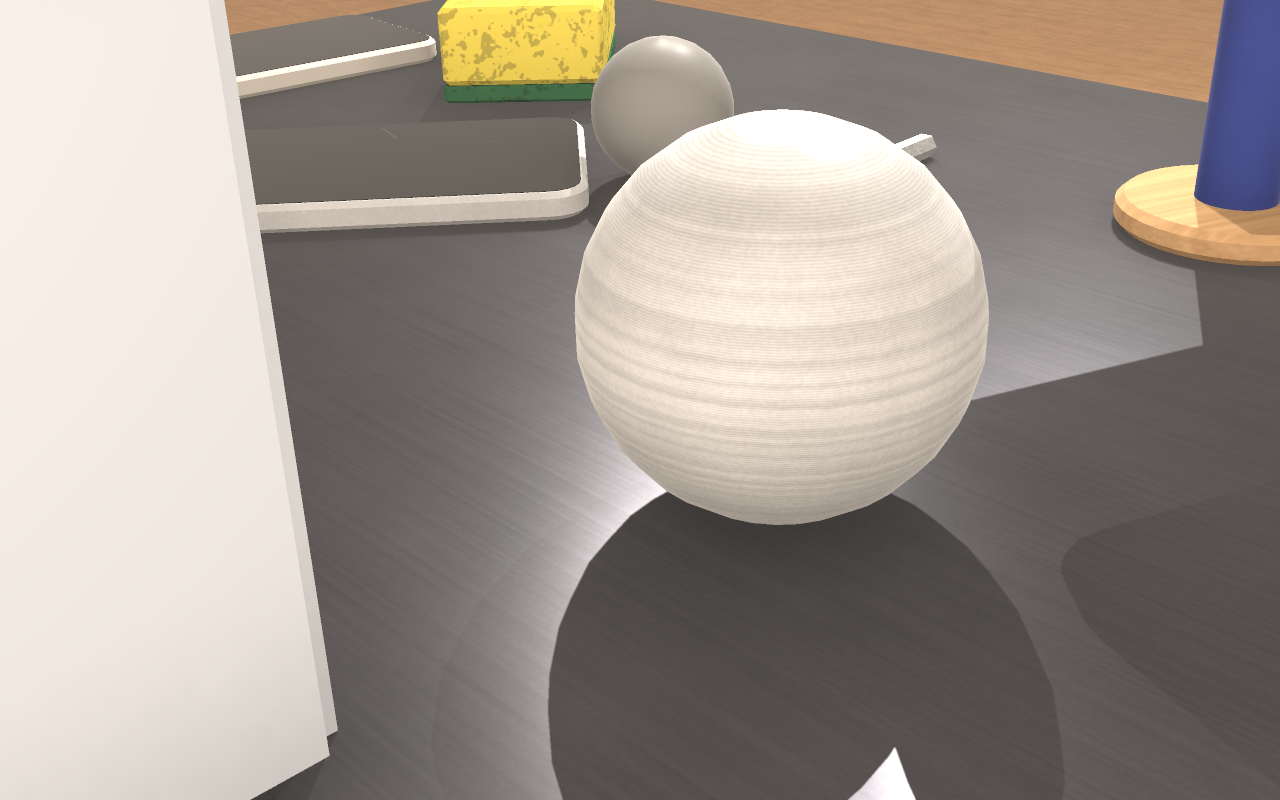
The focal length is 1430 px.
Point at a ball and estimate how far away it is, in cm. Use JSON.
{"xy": [781, 317], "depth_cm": 20.8}
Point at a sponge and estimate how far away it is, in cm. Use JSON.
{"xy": [524, 49], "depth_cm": 49.4}
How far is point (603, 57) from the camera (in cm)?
49.7
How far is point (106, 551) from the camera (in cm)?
15.6
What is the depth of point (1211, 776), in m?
0.190
